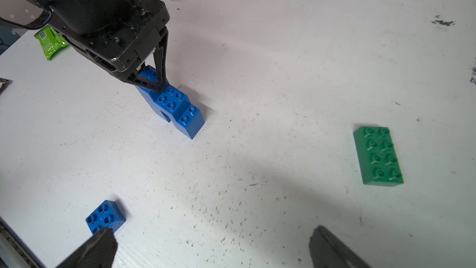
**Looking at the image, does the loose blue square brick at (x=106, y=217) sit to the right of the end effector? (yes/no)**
No.

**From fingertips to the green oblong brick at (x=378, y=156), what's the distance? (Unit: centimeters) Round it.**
23 cm.

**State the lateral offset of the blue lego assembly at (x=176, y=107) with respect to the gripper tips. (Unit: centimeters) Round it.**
5 cm to the left.

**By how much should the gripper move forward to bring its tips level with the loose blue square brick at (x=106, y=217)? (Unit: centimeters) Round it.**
11 cm.

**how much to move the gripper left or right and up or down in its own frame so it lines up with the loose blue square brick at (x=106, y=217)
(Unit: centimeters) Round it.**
13 cm to the left; 12 cm down.

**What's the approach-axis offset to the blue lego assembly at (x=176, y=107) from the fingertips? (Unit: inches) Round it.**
7 in.

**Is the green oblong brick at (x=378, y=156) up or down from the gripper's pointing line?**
Down.

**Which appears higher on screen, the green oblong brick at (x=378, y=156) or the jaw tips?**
The green oblong brick at (x=378, y=156).

